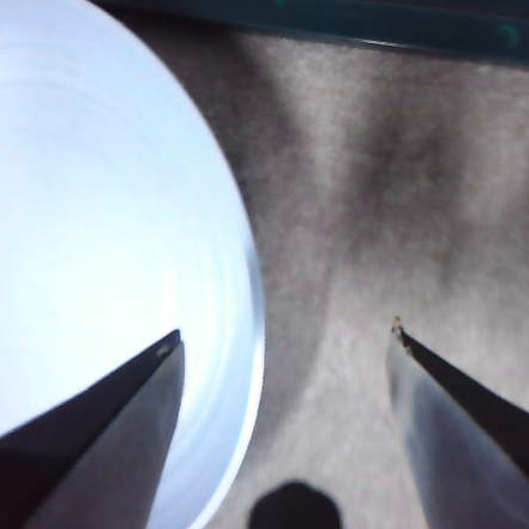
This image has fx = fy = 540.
- pre-approach gripper alignment for the plate at x=73, y=228 (centimetres): left 7.3, then up 0.9
- the plate at x=73, y=228 approach depth from fingertips (centimetres): 6.0
